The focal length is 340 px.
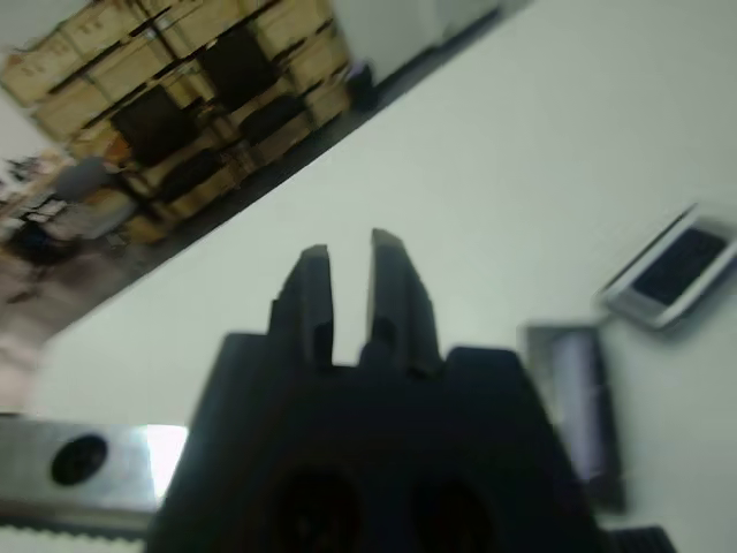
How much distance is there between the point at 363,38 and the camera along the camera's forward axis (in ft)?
7.106

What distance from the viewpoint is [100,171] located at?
6.410 feet

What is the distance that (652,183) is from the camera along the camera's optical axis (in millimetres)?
299

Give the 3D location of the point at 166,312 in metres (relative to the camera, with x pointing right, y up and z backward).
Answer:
(-0.268, -0.051, -0.501)

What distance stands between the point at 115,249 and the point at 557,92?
256.2 cm

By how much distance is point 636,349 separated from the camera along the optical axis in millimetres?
227

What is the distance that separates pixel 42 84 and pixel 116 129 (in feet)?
1.677

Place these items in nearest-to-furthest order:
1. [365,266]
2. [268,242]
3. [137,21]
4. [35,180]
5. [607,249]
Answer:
[607,249] < [365,266] < [268,242] < [137,21] < [35,180]

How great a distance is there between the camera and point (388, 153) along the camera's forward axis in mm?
539

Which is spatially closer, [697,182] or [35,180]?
[697,182]

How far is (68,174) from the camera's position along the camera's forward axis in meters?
1.898

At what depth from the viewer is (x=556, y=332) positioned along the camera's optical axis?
23.3 cm

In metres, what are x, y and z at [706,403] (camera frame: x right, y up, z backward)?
(0.211, -0.074, -0.193)

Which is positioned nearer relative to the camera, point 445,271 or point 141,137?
point 445,271

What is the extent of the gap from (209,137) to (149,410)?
7.092 ft

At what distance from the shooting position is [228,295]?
18.26 inches

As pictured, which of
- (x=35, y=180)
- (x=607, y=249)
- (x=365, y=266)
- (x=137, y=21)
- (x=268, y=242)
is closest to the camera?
(x=607, y=249)

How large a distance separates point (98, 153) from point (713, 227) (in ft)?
9.096

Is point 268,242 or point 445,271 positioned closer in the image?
point 445,271

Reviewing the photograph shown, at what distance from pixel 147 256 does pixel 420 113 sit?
2199 millimetres

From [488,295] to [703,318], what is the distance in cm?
13.8

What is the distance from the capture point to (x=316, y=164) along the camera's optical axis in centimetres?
62.5

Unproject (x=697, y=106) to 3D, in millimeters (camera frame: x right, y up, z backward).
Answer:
(354, 175, -330)
